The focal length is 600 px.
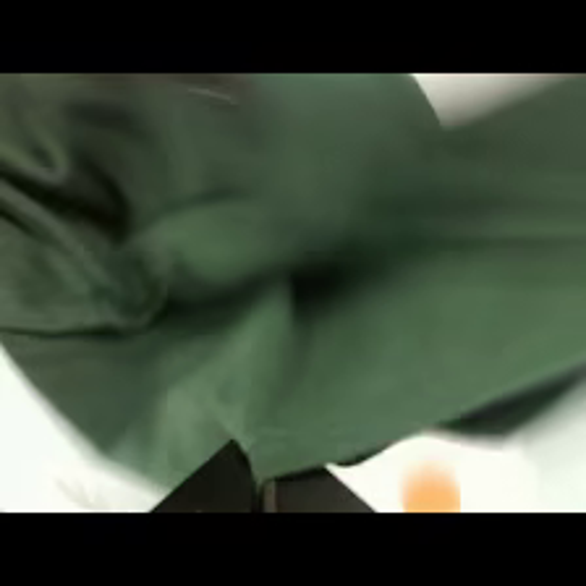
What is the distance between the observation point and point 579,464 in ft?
1.023

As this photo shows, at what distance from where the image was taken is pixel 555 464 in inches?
12.56

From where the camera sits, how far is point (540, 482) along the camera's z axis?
323mm

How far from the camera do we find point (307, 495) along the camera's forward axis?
0.139 meters

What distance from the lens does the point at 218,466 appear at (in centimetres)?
15.7

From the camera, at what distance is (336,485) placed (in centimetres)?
14.6

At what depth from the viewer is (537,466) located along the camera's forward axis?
1.064 ft
